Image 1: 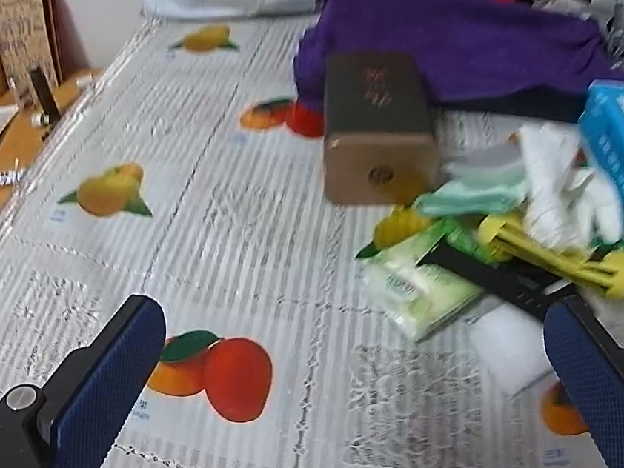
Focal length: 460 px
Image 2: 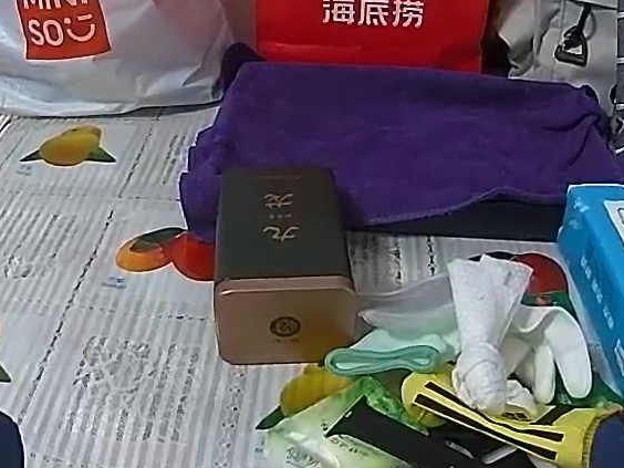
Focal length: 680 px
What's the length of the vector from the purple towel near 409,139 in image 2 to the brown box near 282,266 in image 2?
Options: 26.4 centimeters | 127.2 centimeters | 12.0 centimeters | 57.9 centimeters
26.4 centimeters
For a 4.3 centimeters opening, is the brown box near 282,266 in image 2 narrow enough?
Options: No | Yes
No
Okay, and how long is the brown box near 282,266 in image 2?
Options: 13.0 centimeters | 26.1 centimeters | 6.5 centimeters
13.0 centimeters
